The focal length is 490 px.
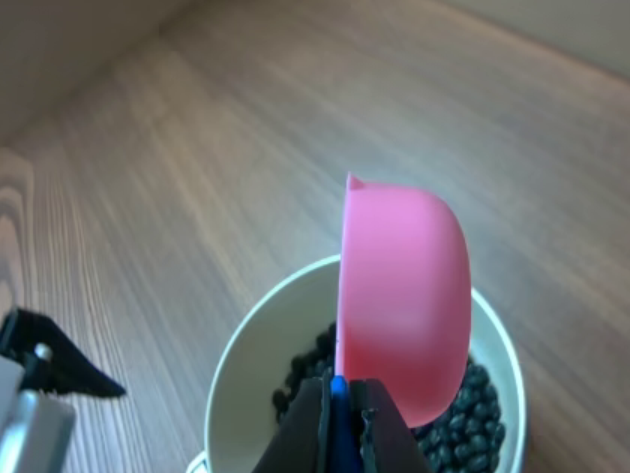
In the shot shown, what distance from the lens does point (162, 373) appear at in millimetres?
432

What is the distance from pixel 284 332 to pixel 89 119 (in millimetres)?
579

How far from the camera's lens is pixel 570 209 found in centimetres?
35.6

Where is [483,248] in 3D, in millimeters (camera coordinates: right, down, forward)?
(131, 9, 369)

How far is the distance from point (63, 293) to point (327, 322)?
0.358 metres

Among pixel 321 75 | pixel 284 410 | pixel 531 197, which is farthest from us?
pixel 321 75

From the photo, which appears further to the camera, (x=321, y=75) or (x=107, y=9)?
(x=107, y=9)

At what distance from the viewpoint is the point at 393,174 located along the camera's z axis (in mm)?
444

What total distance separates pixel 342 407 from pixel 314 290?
0.222 meters

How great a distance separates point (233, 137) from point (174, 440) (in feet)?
1.079

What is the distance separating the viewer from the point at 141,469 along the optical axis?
0.392m

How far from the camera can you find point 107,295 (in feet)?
1.690

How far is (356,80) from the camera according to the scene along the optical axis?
0.538 m

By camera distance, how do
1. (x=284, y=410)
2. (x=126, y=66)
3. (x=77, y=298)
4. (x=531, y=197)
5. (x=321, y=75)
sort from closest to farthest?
(x=284, y=410), (x=531, y=197), (x=77, y=298), (x=321, y=75), (x=126, y=66)

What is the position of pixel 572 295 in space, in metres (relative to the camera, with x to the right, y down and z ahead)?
(0.177, 0.040, 0.324)

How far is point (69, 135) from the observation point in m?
0.734

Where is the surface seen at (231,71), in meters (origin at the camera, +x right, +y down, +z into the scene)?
(-0.109, -0.220, 0.650)

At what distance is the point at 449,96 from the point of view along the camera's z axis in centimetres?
46.8

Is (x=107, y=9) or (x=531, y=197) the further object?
(x=107, y=9)

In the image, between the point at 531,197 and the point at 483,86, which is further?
the point at 483,86

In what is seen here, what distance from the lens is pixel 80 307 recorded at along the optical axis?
0.523 m

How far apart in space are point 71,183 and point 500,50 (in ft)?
1.815

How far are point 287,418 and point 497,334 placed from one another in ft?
0.593
